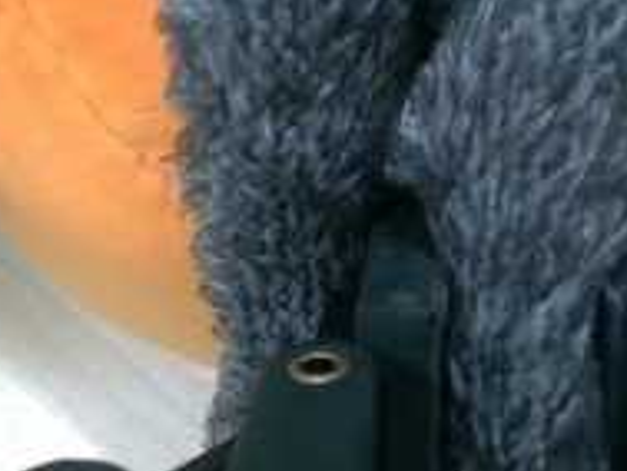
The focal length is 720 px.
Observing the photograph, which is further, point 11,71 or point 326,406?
point 11,71

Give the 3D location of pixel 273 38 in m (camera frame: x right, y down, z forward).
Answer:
(-0.004, -0.020, 0.072)

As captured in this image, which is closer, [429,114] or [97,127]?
[429,114]

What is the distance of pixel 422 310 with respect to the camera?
0.225ft

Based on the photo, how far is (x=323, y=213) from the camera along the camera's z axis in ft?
0.265

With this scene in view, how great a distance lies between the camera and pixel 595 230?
7.0 centimetres

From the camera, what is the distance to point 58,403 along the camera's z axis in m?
0.188

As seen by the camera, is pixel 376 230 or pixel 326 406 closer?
pixel 326 406

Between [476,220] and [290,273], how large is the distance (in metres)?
0.022

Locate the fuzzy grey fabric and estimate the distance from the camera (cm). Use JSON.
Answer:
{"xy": [515, 21], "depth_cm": 6.7}

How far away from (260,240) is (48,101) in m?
0.037

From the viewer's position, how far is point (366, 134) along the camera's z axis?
7.9cm

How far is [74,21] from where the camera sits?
0.094 m

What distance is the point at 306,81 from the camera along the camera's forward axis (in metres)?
0.074

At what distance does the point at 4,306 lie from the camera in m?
0.198

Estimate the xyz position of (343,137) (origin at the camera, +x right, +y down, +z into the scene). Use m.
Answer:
(0.003, -0.011, 0.078)

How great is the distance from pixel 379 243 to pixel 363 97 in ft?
0.053

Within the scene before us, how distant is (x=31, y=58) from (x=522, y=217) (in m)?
0.066
